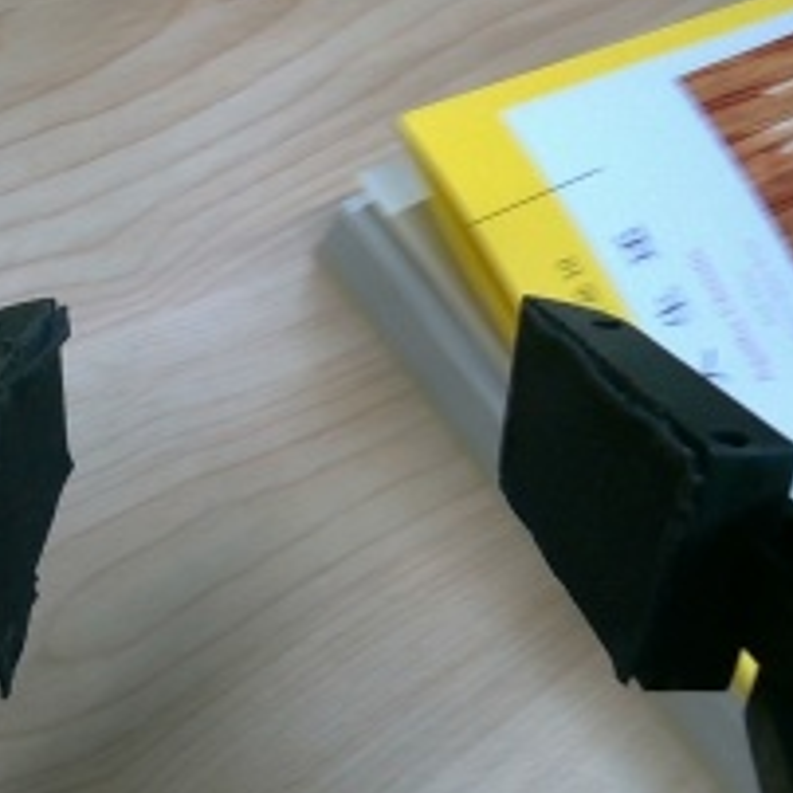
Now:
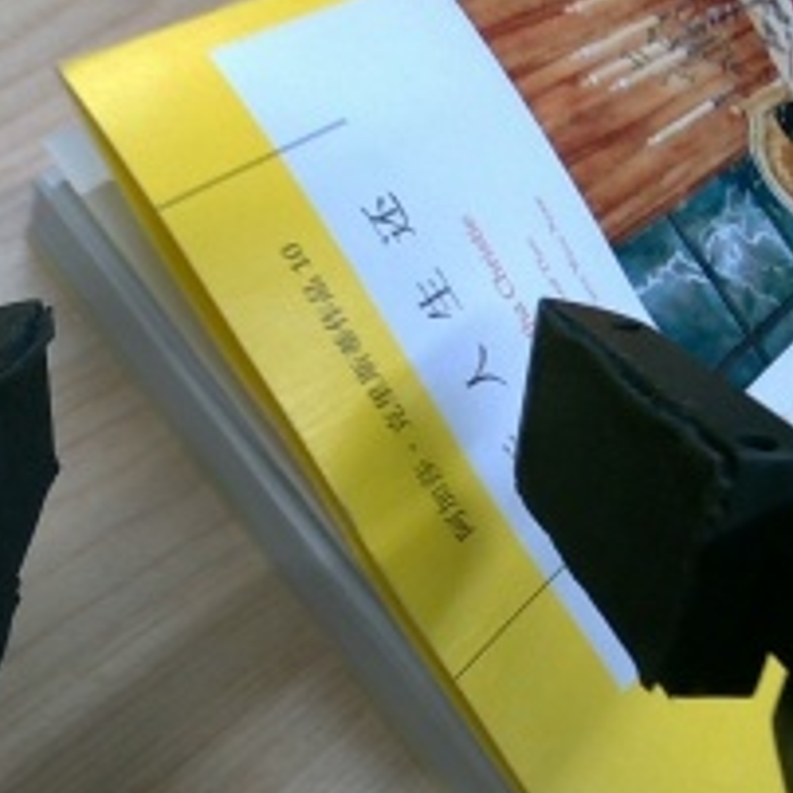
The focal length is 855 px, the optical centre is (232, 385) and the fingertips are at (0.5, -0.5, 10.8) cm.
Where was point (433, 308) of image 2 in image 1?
[670, 317]
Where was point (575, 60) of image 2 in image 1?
[774, 133]
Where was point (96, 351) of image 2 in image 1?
[372, 345]
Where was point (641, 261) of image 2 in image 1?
out of view
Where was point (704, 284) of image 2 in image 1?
out of view
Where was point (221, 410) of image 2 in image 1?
[494, 388]
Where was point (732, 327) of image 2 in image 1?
out of view
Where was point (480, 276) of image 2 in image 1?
[705, 296]
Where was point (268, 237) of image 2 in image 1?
[548, 252]
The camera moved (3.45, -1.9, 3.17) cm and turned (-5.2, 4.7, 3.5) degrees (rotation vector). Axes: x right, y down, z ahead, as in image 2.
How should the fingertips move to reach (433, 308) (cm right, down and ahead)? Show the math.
Match in image 1: (670, 317)
Lens distortion: small
Without the rotation = (670, 317) rotated by (5.2, -4.7, -3.5) degrees = (583, 218)
Disparity in x = 583 − 433 = 150 px
Pixels from centre = 583 − 232 = 351 px
Depth = (focal length × move right − pixels from centre × move ahead) / disparity = (855 × 3.45 − 351 × 3.17) / 150 = (2949.75 − 1112.67) / 150 = 1837.08 / 150 = 12.2 cm
Right of the camera = (x − centre x) × depth / focal length = (433 − 232) × 12.2 / 855 = 2.9 cm
Down from the camera = (y − centre y) × depth / focal length = (308 − 385) × 12.2 / 855 = -1.1 cm
From the fingertips = (right, down, depth) − fingertips = (2.9, -1.1, 12.2) − (0.5, -0.5, 10.8) = (2.4, -0.6, 1.4) cm
Between the fingers? no
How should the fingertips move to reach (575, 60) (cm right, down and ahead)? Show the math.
Match in image 1: (774, 133)
Lens distortion: small
Without the rotation = (774, 133) rotated by (5.2, -4.7, -3.5) degrees = (678, 30)
Disparity in x = 678 − 575 = 103 px
Pixels from centre = 678 − 232 = 446 px
Depth = (focal length × move right − pixels from centre × move ahead) / disparity = (855 × 3.45 − 446 × 3.17) / 103 = (2949.75 − 1413.82) / 103 = 1535.93 / 103 = 14.9 cm
Right of the camera = (x − centre x) × depth / focal length = (575 − 232) × 14.9 / 855 = 6.0 cm
Down from the camera = (y − centre y) × depth / focal length = (60 − 385) × 14.9 / 855 = -5.7 cm
From the fingertips = (right, down, depth) − fingertips = (6.0, -5.7, 14.9) − (0.5, -0.5, 10.8) = (5.5, -5.2, 4.1) cm
Between the fingers? no
